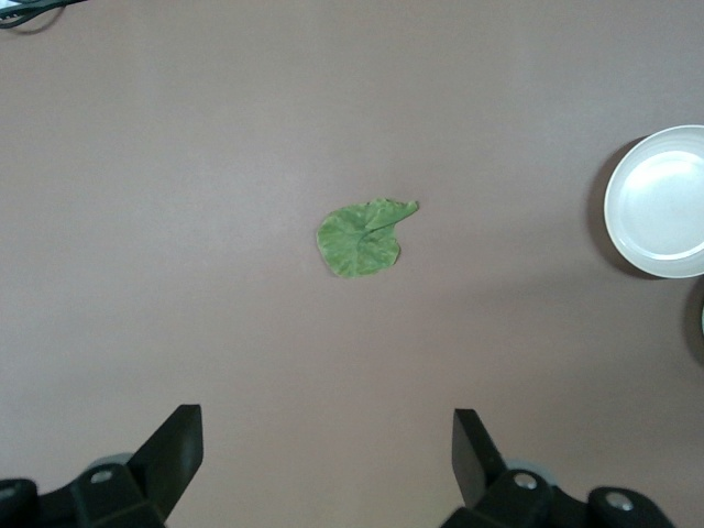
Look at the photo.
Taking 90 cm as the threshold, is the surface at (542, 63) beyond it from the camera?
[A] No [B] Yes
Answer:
[A] No
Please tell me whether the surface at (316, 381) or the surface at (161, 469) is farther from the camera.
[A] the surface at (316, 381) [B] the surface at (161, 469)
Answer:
[A] the surface at (316, 381)
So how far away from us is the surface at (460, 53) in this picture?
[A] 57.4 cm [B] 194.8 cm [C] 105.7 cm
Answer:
[A] 57.4 cm
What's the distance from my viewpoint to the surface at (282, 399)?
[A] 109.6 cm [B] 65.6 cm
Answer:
[B] 65.6 cm
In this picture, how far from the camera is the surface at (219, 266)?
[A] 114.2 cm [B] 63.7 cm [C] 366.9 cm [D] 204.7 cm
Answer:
[B] 63.7 cm
